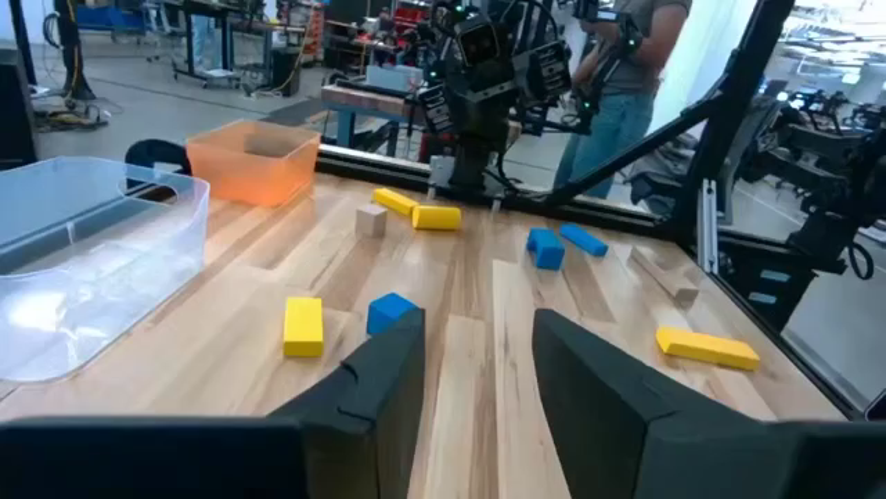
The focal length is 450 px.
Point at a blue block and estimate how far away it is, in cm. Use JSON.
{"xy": [392, 305], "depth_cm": 37.2}
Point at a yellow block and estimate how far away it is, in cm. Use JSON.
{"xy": [684, 344], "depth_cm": 42.9}
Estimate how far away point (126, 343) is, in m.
0.318
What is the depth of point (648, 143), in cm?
68.7
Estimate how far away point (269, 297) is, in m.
0.401
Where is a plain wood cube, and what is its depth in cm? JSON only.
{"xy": [370, 214], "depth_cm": 54.4}
